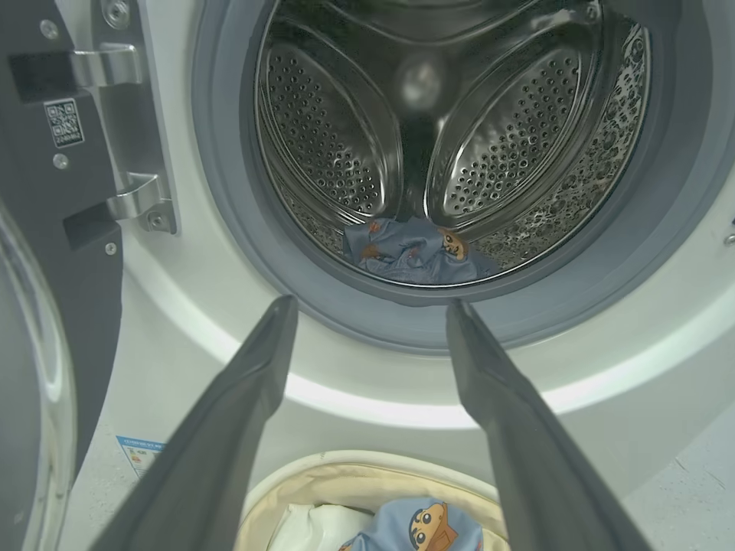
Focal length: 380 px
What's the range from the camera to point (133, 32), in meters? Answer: 0.196 m
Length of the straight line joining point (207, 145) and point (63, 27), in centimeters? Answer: 8.4 cm
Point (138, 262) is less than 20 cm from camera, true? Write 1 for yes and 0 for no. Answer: 0
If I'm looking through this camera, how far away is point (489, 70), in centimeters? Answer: 49.2 cm
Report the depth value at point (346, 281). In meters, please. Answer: 0.347 m
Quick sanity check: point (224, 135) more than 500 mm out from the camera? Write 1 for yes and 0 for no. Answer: 0
